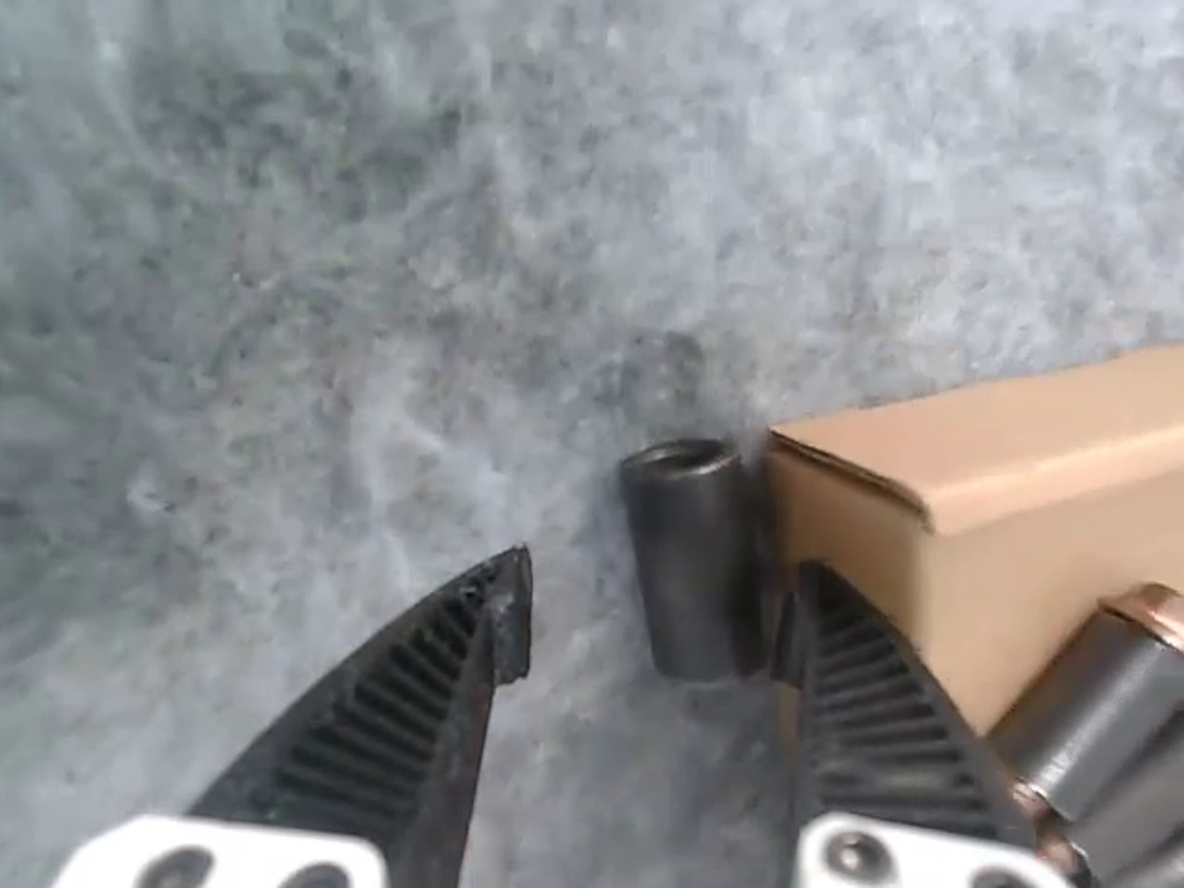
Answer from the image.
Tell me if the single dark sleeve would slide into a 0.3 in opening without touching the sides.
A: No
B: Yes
A

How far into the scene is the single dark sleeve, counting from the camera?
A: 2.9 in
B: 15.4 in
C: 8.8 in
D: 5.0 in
D

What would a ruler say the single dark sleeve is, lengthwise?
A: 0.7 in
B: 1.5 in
B

